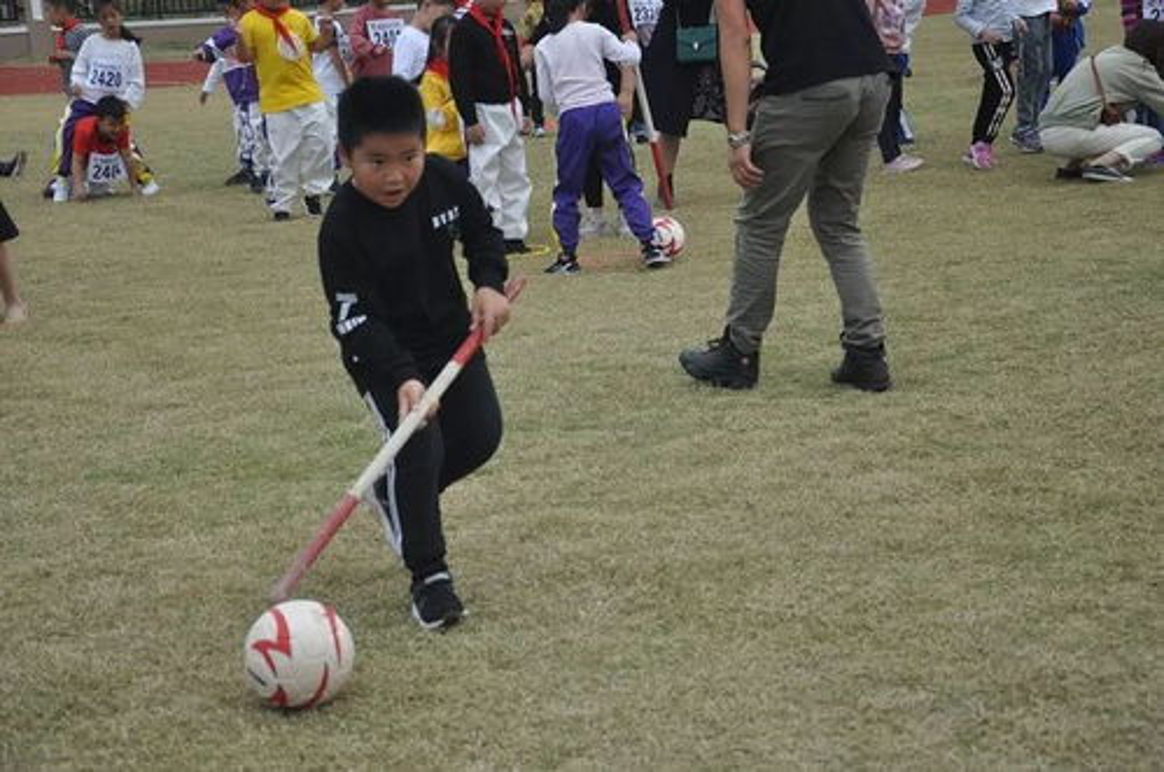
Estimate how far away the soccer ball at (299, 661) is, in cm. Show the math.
Edge pixels: (242, 654), (355, 654)
True span ≈ 25.7 cm
Apparent span = 355 - 242 = 113 px
Focal length ≈ 1610 px
Distance = focal length × true span / apparent span = 1610 × 25.7 / 113 = 366.2 cm
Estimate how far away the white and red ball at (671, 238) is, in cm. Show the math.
Edge pixels: (670, 216), (670, 257)
True span ≈ 23.2 cm
Apparent span = 257 - 216 = 41 px
Distance = focal length × true span / apparent span = 1610 × 23.2 / 41 = 911.0 cm
